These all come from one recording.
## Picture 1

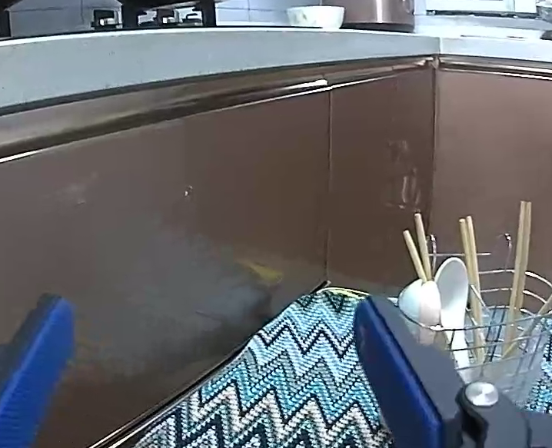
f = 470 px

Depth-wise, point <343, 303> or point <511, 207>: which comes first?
Point <343, 303>.
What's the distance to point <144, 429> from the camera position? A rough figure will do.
~18 in.
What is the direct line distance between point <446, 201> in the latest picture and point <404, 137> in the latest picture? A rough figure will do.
~13 in.
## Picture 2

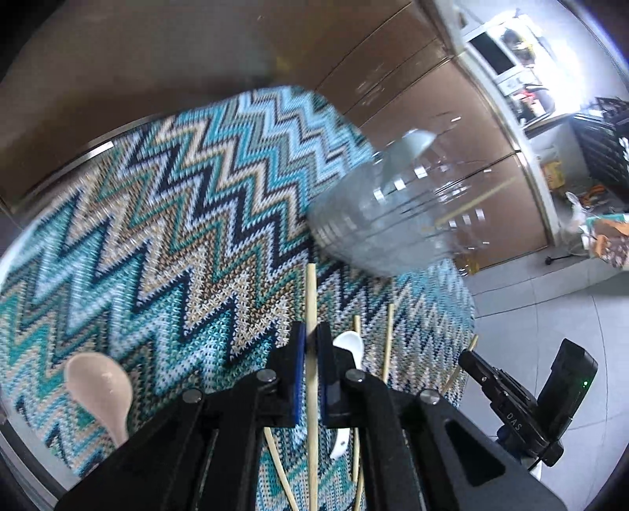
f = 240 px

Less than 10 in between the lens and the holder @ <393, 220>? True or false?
True.
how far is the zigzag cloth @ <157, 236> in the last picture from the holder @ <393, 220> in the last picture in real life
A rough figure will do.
~7 in.
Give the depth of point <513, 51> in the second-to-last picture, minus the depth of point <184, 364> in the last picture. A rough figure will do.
33 in.
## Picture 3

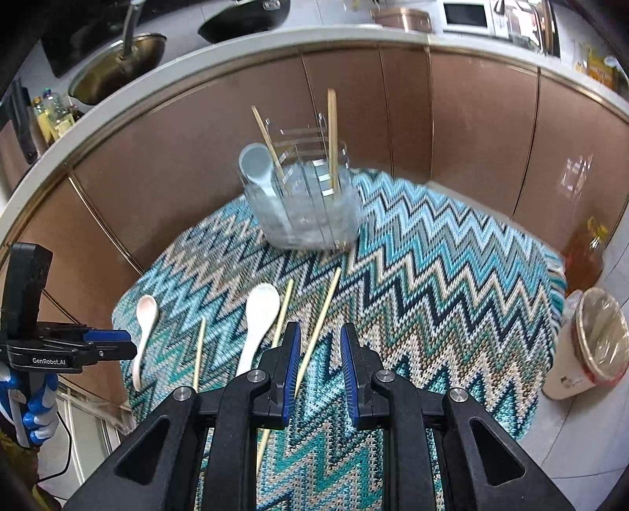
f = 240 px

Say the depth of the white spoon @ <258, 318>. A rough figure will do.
~11 in.
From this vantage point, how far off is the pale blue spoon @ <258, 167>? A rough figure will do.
~12 in.
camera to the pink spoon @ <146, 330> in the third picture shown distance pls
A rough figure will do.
~12 in.
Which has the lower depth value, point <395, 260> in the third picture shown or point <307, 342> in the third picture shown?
Point <307, 342> in the third picture shown.
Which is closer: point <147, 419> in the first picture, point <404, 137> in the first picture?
Point <147, 419> in the first picture.
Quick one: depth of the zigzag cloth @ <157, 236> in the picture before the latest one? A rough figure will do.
~6 in.
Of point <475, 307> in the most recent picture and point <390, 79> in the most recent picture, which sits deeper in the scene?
Point <390, 79> in the most recent picture.
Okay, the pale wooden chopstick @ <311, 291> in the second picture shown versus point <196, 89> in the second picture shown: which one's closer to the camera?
The pale wooden chopstick @ <311, 291> in the second picture shown.
